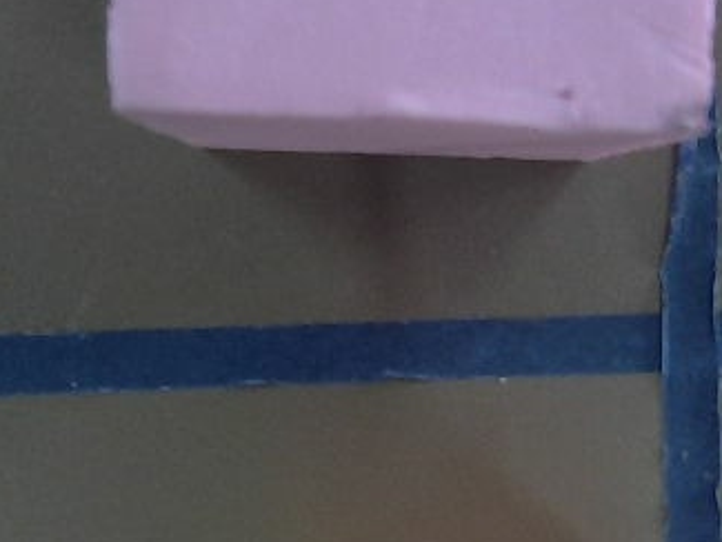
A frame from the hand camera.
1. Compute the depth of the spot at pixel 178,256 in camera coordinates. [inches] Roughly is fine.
6 in
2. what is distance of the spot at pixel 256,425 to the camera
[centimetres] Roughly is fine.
16 cm
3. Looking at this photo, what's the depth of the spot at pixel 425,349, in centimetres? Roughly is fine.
16 cm
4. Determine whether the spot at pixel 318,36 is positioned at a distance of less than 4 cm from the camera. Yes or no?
No
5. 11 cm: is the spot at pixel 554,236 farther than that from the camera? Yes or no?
Yes
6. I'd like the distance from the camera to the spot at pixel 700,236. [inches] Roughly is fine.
6 in
